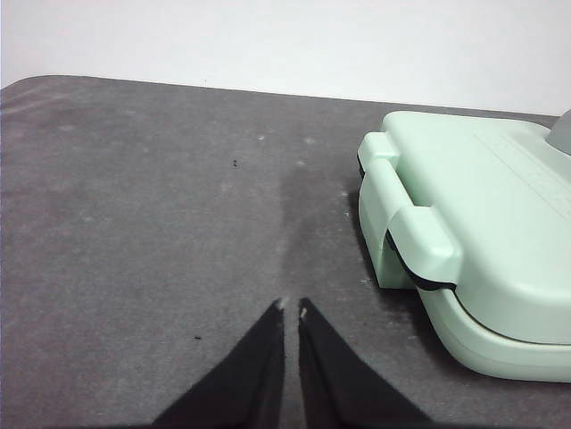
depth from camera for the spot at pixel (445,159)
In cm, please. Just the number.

30.0

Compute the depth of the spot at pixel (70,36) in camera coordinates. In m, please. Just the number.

0.626

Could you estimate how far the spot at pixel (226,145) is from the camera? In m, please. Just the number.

0.497

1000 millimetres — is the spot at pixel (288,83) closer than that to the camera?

Yes.

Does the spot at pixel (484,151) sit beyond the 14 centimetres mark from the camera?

Yes.

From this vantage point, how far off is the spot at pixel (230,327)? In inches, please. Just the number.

10.4

